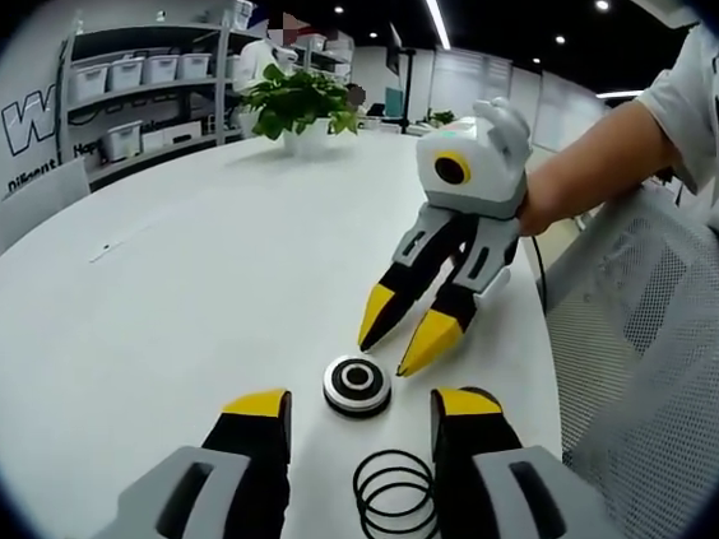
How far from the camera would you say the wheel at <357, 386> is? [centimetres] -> 14.9 centimetres.
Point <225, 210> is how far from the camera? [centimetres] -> 40.3 centimetres or so.
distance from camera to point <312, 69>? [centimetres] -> 303.4 centimetres.
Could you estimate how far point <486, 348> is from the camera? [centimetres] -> The camera is 20.3 centimetres from point <486, 348>.
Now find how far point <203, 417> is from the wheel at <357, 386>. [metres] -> That's roughly 0.106 metres.
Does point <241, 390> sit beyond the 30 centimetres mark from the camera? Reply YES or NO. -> NO.
